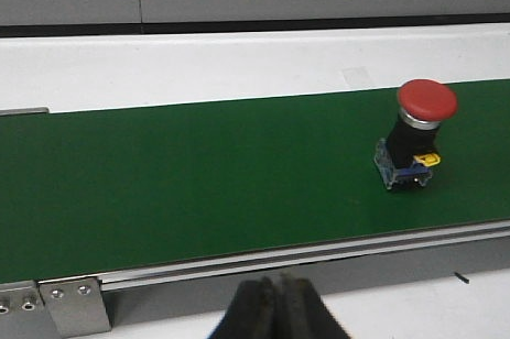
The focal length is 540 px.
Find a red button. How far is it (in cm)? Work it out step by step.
Position in the image: (429, 100)
Edge pixels: (399, 100), (456, 100)
Size in pixels = 456 − 399 = 57 px
Physical size ≈ 3.6 cm
Distance from the camera = focal length × physical size / size in pixels = 540 × 3.6 / 57 = 34.1 cm
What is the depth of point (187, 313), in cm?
38.9
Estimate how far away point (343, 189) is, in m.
0.387
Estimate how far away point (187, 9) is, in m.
0.596
